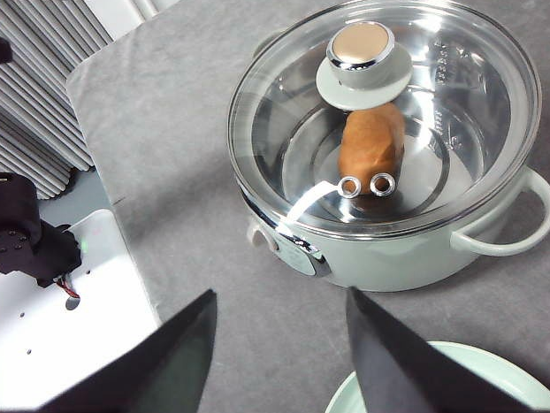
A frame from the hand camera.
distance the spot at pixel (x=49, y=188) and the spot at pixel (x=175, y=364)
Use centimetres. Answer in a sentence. Between the spot at pixel (x=49, y=188) and the spot at pixel (x=175, y=364), the distance is 170.6 centimeters.
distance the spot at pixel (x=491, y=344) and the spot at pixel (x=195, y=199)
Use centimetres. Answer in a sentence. Between the spot at pixel (x=491, y=344) and the spot at pixel (x=195, y=199), the distance is 34.5 centimeters.
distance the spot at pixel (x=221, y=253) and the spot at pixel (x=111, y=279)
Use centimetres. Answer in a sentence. Between the spot at pixel (x=221, y=253) and the spot at pixel (x=111, y=279), the distance is 14.3 centimeters.
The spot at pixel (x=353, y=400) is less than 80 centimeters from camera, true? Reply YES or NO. YES
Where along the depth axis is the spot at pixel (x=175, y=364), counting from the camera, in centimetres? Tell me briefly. The depth of the spot at pixel (x=175, y=364) is 8.6 centimeters.
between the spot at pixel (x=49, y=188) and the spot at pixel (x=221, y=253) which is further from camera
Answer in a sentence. Depth comparison of the spot at pixel (x=49, y=188) and the spot at pixel (x=221, y=253): the farther is the spot at pixel (x=49, y=188).
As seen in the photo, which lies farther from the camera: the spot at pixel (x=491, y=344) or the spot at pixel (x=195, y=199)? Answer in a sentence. Of the spot at pixel (x=491, y=344) and the spot at pixel (x=195, y=199), the one with the larger depth is the spot at pixel (x=195, y=199).
